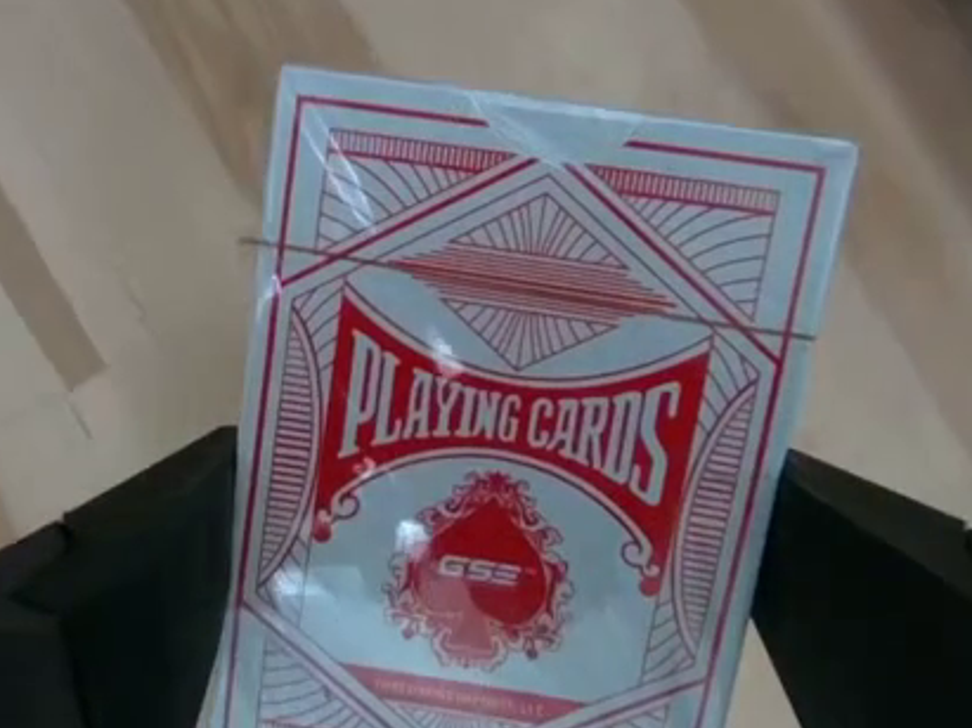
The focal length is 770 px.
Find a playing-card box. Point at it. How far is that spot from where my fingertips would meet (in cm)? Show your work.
Where the fingertips would meet: pixel (486, 460), depth ≈ 10.9 cm
Playing-card box: pixel (521, 445), depth ≈ 9.0 cm
Forward = object depth − fingertip depth = 9.0 − 10.9 = -1.9 cm
Right of the fingertips ≈ 0.2 cm
Down from the fingertips ≈ -0.5 cm
Total distance = √(forward² + right² + down²) = √((-1.9)² + 0.2² + (-0.5)²) = 2.0 cm
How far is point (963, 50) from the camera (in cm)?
23.5
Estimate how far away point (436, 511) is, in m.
0.091
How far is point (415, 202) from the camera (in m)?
0.088
